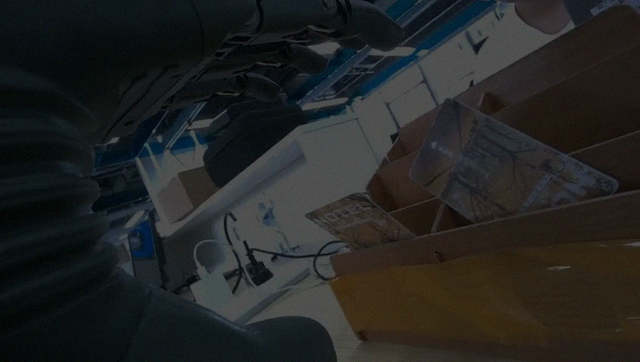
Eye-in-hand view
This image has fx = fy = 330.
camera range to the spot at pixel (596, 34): 0.205 metres
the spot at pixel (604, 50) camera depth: 0.204 metres
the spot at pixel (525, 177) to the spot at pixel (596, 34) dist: 0.129 metres
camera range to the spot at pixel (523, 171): 0.156 metres
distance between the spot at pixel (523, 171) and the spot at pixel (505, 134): 0.020 metres
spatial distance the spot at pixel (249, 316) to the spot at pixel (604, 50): 0.433 metres
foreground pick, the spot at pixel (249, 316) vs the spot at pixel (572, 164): the spot at pixel (572, 164)
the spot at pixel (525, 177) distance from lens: 0.156 metres
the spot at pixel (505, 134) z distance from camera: 0.159 metres
